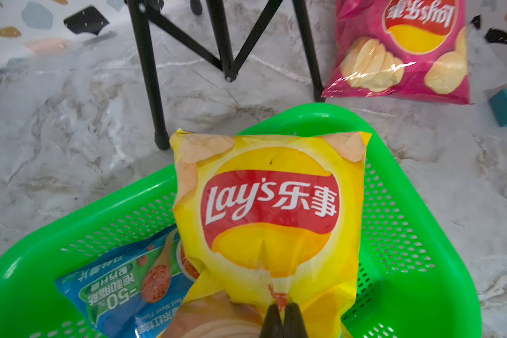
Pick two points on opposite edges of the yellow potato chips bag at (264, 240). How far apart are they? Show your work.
Physical span ≈ 9.4 cm
Opposite edges: (182, 240), (359, 242)
Span in pixels = √((359 - 182)² + (242 - 240)²) = 177 px
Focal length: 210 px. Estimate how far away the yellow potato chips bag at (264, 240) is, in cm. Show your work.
Distance from the camera = focal length · physical span / span in pixels = 210 · 9.4 / 177 = 11.2 cm
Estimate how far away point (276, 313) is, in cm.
8.5
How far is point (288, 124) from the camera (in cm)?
22.1
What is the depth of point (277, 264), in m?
0.10
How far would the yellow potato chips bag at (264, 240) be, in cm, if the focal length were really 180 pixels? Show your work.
Distance from the camera = focal length · physical span / span in pixels = 180 · 9.4 / 177 = 9.6 cm
